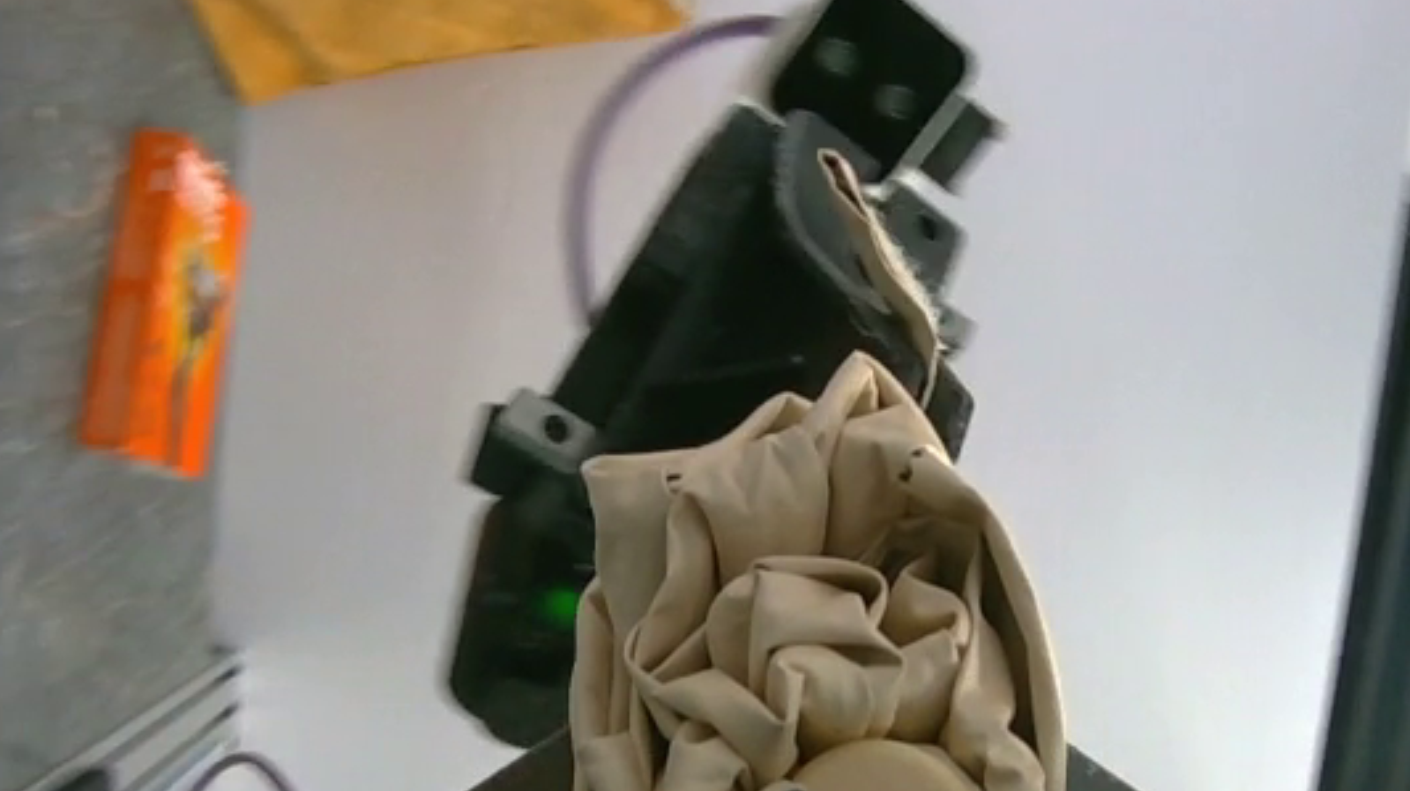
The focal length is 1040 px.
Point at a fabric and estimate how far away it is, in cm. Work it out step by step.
Location: (802, 593)
Endpoints: (575, 749), (1064, 749)
Size in pixels = 1064 - 575 = 489 px
Real size ~ 4.1 cm
Depth = focal length * real size / size in pixels = 1040 * 4.1 / 489 = 8.7 cm
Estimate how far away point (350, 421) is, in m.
0.763
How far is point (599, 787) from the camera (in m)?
0.083
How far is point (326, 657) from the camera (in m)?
0.786
